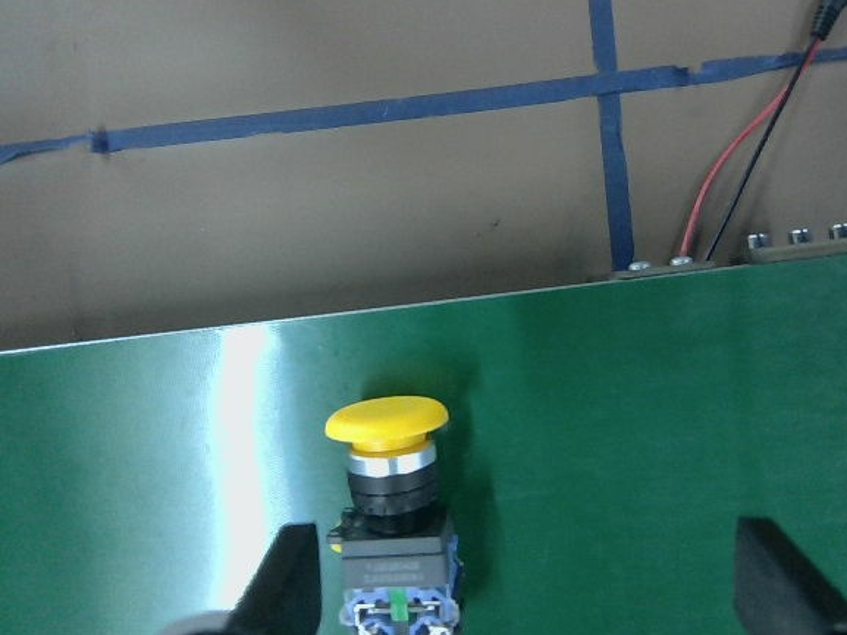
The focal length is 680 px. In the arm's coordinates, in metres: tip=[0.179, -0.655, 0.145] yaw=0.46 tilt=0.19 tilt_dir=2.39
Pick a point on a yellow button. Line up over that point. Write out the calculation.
Yellow button: pixel (397, 423)
Going straight down, the gripper lands at: (523, 471)
Offset right in the picture: about -0.041 m
Offset up in the picture: about 0.019 m
Picture right, in the arm's axes = (cos(yaw), sin(yaw)) = (cos(0.46), sin(0.46)) = (0.896, 0.444)
Picture up, in the arm's axes = (-sin(yaw), cos(yaw)) = (-0.444, 0.896)
Move = offset right * picture right + offset up * picture up = -0.041 * (0.896, 0.444) + 0.019 * (-0.444, 0.896) = (-0.045, -0.001) m
Goal = tip + move = (0.179, -0.655) + (-0.045, -0.001) = (0.134, -0.656) m
Length of the move = sqrt((-0.045)^2 + (-0.001)^2) = 0.045 m
Lined up before moving (within 0.02 m)? 0.045 >= 0.02, so no
